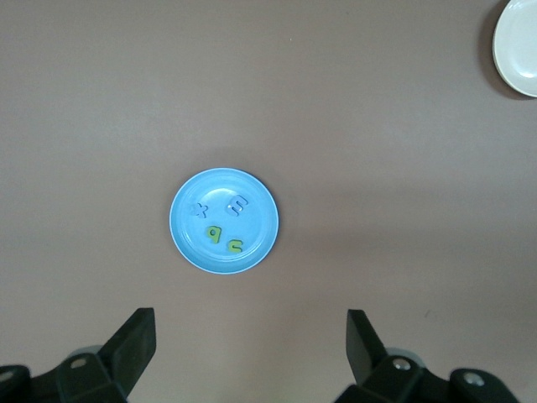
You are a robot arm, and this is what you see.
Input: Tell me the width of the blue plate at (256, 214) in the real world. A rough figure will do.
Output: 20 centimeters
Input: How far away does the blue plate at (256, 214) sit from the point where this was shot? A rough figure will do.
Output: 62 centimeters
